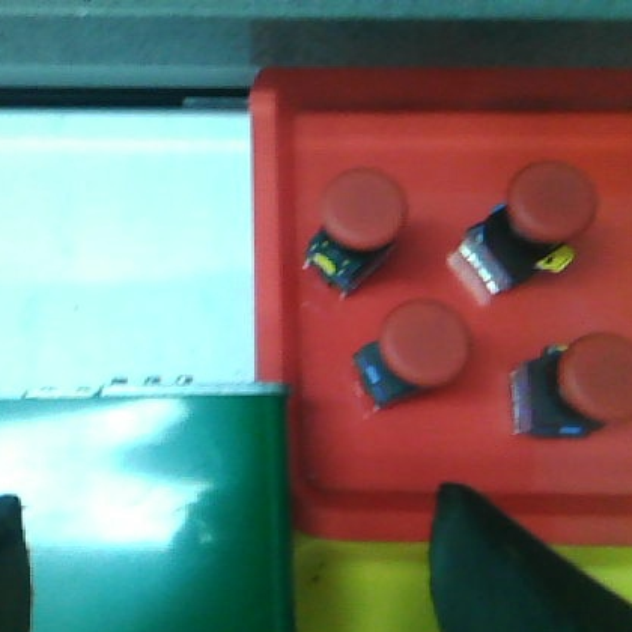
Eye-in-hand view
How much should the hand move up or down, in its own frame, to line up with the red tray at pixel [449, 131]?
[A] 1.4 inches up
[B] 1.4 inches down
A

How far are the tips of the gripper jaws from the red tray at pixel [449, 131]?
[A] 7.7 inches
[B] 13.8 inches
B

